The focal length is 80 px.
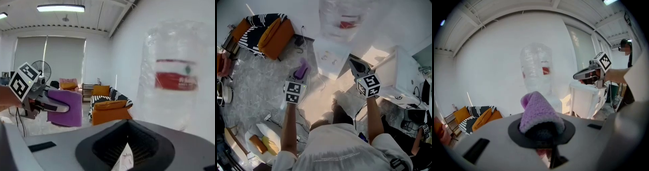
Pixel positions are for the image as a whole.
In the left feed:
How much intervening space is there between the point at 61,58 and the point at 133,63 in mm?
3014

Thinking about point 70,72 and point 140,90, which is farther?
point 70,72

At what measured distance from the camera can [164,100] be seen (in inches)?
8.74

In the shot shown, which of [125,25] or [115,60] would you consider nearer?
[125,25]

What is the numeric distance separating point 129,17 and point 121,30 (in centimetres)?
56.0

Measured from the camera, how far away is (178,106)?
0.200 metres

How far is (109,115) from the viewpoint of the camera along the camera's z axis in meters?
1.274

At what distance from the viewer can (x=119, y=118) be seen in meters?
1.321

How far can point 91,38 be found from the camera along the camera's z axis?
10.141 ft

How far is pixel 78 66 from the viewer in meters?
3.300

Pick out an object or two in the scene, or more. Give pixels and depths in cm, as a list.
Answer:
- bottle (174, 80): 19.1 cm
- cloth (72, 108): 28.8 cm

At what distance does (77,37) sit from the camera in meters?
3.046

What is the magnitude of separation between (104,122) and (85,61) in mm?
2562

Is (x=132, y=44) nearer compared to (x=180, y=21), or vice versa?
(x=180, y=21)

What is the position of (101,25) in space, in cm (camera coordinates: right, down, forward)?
(-32.5, -216.8, 258.9)

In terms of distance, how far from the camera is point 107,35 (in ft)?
10.212

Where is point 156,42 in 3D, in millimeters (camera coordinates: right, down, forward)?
(170, -157, 237)

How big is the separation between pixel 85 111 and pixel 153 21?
259.6 cm
